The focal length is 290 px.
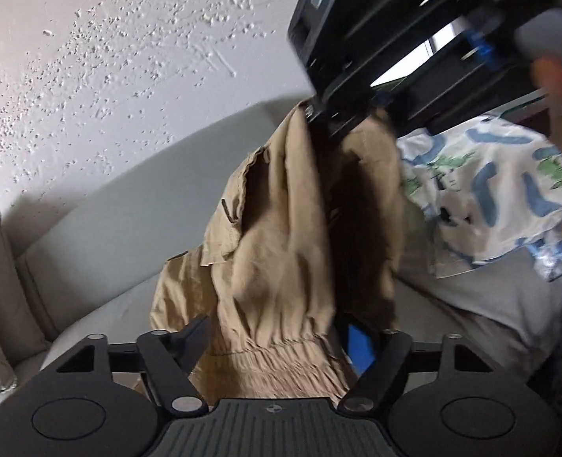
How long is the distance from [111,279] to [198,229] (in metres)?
0.251

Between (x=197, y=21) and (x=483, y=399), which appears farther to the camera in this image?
(x=197, y=21)

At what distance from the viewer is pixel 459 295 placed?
0.915ft

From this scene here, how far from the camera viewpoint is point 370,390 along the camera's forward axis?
0.205 feet

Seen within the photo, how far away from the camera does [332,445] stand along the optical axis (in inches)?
1.75

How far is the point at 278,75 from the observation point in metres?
0.819

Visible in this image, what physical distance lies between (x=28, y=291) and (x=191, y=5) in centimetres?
91.9

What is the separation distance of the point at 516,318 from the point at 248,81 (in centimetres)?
84.6

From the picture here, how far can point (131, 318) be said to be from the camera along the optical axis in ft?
1.487

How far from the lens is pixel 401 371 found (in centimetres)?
7.2

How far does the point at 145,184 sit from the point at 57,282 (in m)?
0.355

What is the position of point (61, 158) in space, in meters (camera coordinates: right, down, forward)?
(-0.614, -0.210, 0.641)

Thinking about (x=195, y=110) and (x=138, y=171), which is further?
(x=195, y=110)

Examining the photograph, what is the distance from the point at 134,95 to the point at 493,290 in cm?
87.5

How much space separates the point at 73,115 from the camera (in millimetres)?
618

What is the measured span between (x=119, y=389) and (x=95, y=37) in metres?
0.896

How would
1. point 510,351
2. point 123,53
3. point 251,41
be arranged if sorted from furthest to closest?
1. point 251,41
2. point 123,53
3. point 510,351

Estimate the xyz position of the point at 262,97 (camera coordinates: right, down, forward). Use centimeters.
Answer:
(-5.5, -39.7, 82.4)

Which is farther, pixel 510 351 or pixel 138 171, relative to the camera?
pixel 138 171

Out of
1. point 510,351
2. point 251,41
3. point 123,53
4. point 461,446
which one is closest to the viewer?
point 461,446

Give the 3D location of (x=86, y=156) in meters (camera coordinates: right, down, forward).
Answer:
(-0.542, -0.211, 0.674)

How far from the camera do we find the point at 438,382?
61mm

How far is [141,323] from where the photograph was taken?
1.412 feet
